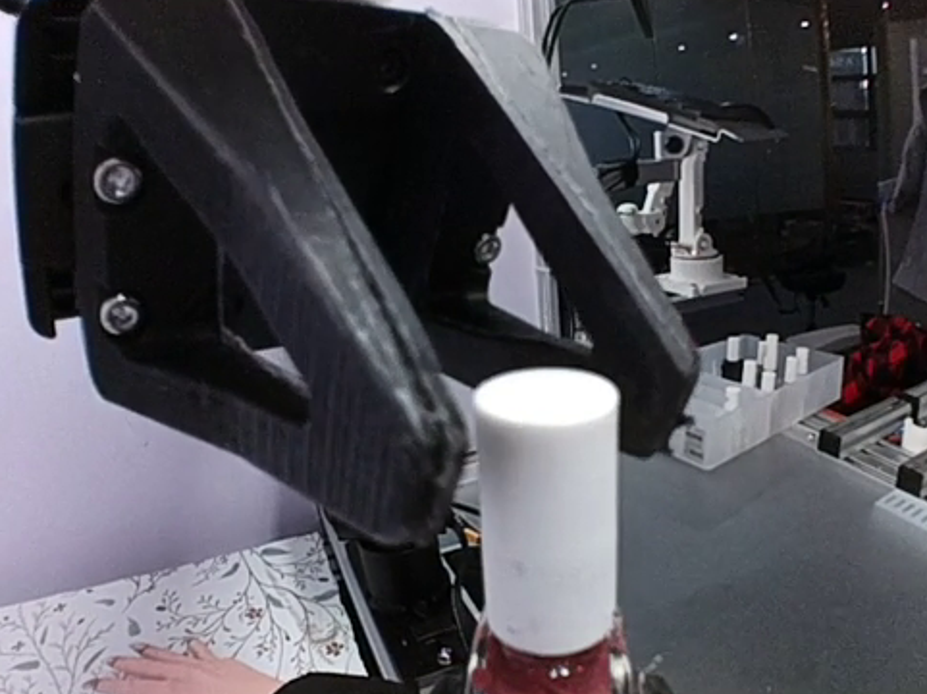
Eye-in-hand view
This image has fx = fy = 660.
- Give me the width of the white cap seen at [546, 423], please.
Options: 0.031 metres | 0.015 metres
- 0.015 metres
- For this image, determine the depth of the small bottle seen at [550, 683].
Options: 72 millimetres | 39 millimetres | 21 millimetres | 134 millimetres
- 72 millimetres
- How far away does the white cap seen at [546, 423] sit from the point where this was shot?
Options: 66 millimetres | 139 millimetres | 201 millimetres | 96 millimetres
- 66 millimetres
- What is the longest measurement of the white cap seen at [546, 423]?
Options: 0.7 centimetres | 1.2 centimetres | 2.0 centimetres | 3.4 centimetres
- 3.4 centimetres
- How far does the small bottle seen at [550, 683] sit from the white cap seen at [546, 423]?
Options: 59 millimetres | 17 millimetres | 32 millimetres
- 32 millimetres
